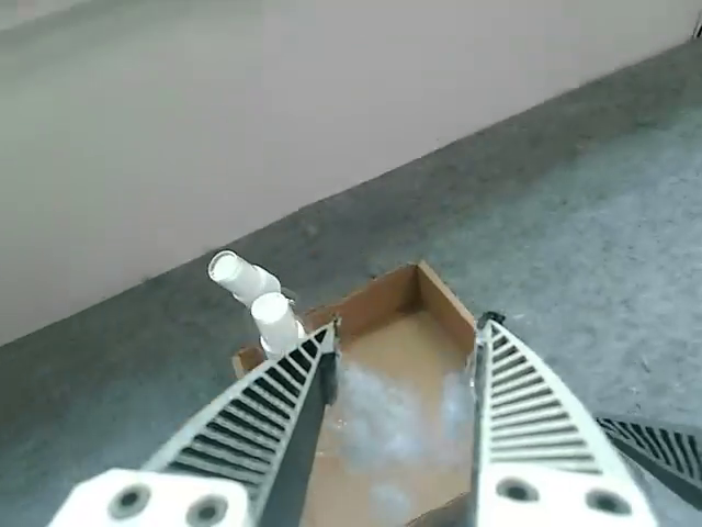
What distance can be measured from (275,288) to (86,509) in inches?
8.13

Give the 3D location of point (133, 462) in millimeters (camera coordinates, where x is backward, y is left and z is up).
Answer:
(-347, 151, -139)

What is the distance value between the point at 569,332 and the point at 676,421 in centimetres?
8.1

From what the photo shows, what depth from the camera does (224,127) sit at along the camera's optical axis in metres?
0.414

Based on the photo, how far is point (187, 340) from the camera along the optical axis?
41.3 cm

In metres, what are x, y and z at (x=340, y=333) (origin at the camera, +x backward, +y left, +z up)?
(-0.373, 0.007, -0.053)

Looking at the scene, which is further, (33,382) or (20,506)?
(33,382)

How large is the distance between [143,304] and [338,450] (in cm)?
23.9

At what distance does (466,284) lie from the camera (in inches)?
15.44

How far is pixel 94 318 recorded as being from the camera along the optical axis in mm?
453

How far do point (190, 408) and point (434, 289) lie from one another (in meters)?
0.200

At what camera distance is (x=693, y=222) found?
38.8 cm

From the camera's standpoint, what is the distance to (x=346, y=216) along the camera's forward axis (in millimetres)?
477

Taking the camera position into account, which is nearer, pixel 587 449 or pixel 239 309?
pixel 587 449

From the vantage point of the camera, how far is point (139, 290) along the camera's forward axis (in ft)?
1.532

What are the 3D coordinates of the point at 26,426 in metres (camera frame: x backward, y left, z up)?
(-0.387, 0.252, -0.127)

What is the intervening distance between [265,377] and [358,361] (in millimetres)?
263

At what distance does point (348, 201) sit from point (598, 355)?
10.34 inches

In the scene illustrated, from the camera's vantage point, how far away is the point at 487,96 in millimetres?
504

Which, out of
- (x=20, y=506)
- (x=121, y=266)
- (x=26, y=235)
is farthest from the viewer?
(x=121, y=266)

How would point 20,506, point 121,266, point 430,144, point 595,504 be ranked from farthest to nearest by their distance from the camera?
point 430,144 > point 121,266 > point 20,506 > point 595,504

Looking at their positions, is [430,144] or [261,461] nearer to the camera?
[261,461]

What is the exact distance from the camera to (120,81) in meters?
0.362
